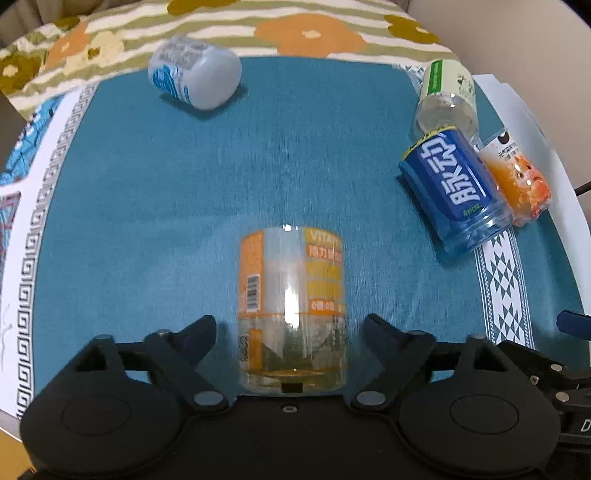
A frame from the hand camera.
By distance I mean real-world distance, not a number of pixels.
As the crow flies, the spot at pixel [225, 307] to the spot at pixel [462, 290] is 18.2cm.
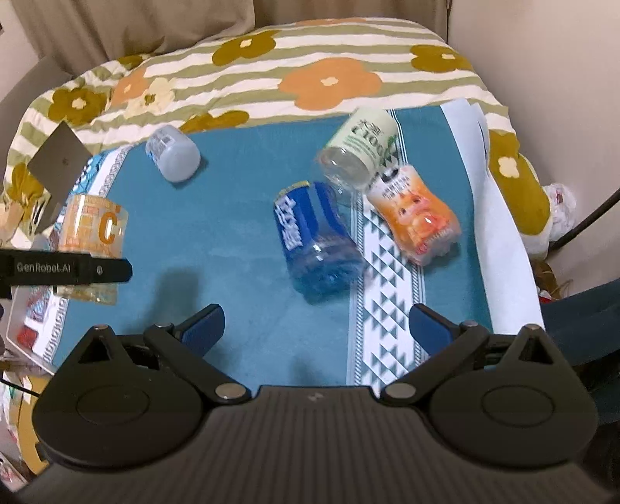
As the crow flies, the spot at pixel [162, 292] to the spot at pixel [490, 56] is 117.5cm.
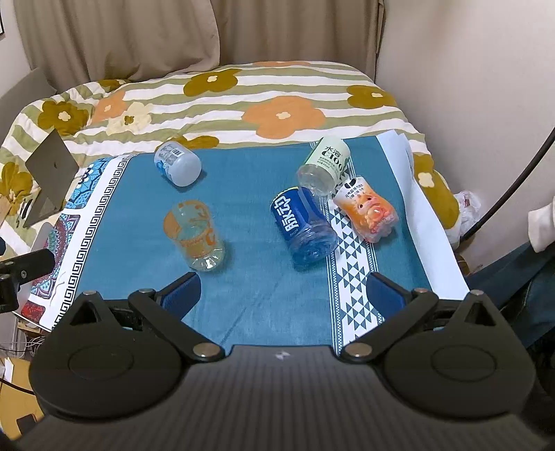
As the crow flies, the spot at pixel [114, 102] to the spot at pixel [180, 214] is 119.8cm.
